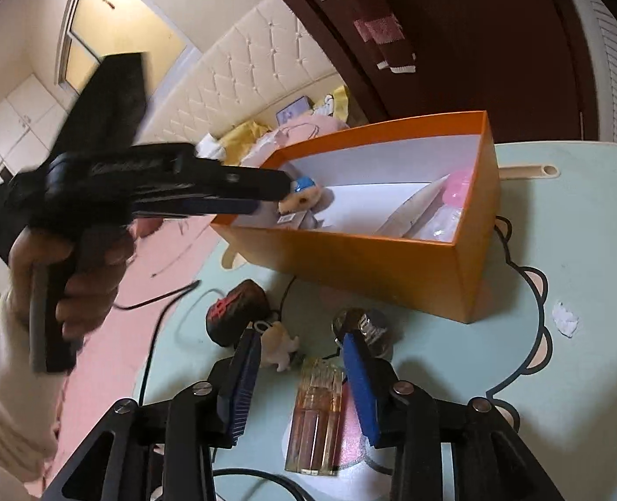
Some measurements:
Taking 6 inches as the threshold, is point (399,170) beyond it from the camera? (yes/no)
Yes
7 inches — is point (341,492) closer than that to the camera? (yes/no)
Yes
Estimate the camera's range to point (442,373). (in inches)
4.7 inches
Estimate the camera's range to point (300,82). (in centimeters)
78.2 centimeters
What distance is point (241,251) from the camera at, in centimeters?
28.1 centimeters
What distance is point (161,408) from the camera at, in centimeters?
6.1 centimeters
